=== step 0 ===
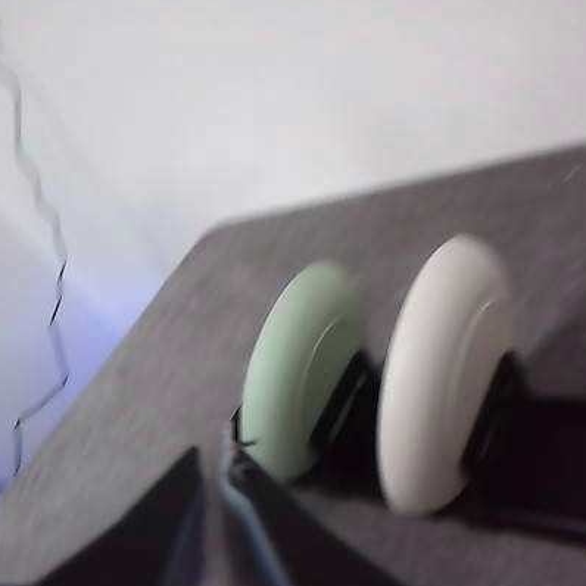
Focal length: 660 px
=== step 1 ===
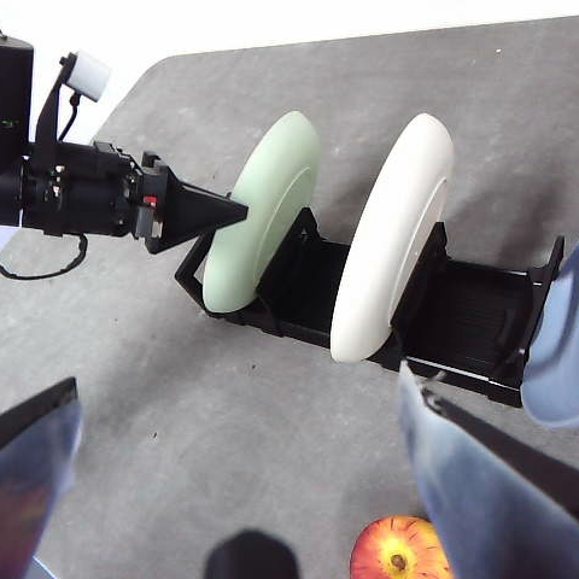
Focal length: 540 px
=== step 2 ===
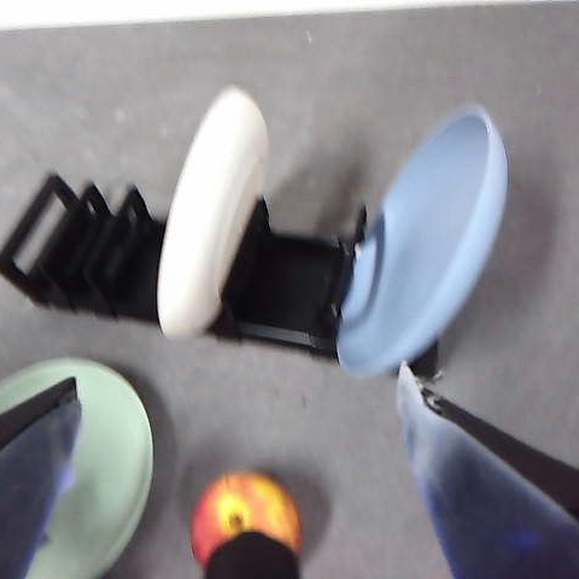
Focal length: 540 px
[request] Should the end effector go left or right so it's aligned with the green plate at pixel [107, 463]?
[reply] Left
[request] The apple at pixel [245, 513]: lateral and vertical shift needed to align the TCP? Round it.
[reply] 0 centimetres to the right, 20 centimetres down
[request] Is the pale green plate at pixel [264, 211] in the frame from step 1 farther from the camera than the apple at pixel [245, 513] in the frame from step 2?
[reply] Yep
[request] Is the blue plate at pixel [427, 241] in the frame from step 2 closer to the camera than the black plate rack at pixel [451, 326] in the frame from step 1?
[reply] Yep
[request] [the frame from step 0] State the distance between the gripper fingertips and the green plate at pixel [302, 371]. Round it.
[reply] ~38 centimetres
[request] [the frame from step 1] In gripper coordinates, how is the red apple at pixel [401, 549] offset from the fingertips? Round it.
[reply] 10 centimetres to the right, 21 centimetres down, 15 centimetres forward
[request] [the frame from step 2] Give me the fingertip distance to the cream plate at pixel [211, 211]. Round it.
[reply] ~22 centimetres
